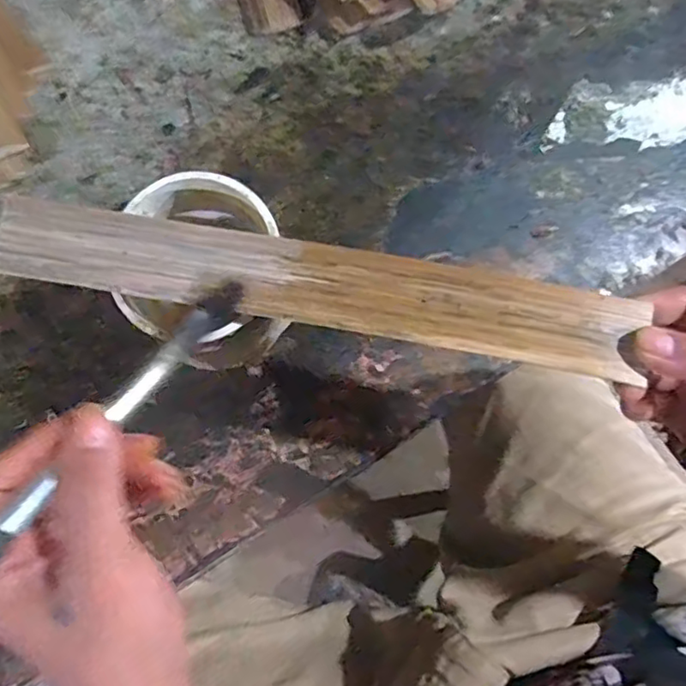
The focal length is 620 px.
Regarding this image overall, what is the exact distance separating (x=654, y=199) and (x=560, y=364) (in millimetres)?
237

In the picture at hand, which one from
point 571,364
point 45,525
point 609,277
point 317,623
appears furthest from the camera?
point 317,623

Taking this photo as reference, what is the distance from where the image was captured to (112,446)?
0.25 meters

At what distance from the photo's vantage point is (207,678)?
478 millimetres

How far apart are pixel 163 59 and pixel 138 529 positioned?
0.36 metres

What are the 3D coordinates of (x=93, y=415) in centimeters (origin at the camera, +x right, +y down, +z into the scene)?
(-10.6, 3.0, 25.5)

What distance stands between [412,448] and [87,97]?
26.07 inches

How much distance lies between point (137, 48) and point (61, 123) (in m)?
0.09

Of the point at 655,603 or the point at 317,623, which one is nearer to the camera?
the point at 655,603

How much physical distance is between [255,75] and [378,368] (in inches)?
9.94

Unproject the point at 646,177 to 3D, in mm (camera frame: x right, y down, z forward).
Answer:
(232, -128, 479)

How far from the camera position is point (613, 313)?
1.064ft

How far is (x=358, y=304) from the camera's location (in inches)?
12.59

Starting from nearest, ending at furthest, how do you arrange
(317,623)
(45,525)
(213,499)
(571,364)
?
(45,525) → (571,364) → (213,499) → (317,623)

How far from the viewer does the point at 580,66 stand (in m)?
0.49

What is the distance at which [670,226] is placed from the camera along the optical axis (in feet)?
1.55

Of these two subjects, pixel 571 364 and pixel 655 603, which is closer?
pixel 571 364

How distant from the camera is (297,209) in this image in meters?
0.45

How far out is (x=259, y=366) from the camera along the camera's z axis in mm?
430

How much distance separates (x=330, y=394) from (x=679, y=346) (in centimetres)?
21.6

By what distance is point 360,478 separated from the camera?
935mm

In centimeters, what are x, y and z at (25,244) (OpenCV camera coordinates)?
(-16.8, -5.2, 31.4)

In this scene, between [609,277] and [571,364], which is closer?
[571,364]
